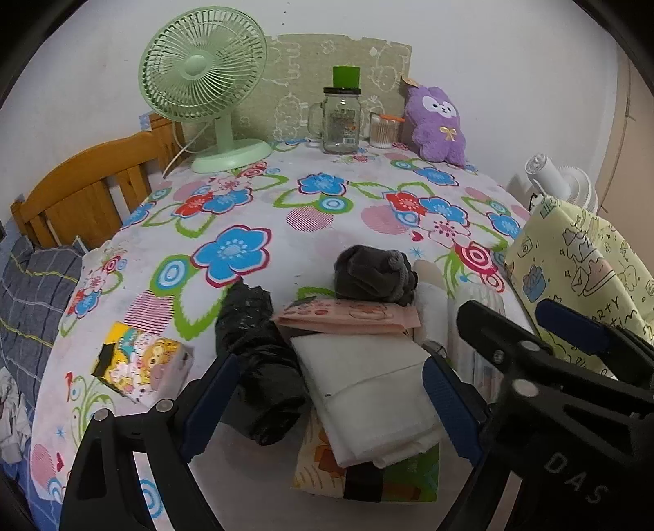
Q1. With scissors working up from the picture's bottom, which of the purple plush or the grey sock ball do they reach first?
A1. the grey sock ball

Q2. To make 'the purple plush is ___ the camera than the grey sock ball' true, which would you put in the blank, closer to or farther from?
A2. farther from

Q3. Cropping slivers off the image's lower edge, which object is lost sooner, the small cartoon tissue pack near (138, 363) or the green fan?
A3. the small cartoon tissue pack

Q4. Which thirds line would the green fan have to cross the centre of the frame to reach: right or left?
A4. right

Q5. Before grasping, the arm should get the green fan into the image centre. Should the camera yaw right or left?
A5. left

Q6. Would a camera move just long enough to touch the pink pack near (351, 316) be too short to touch the green fan?
A6. yes

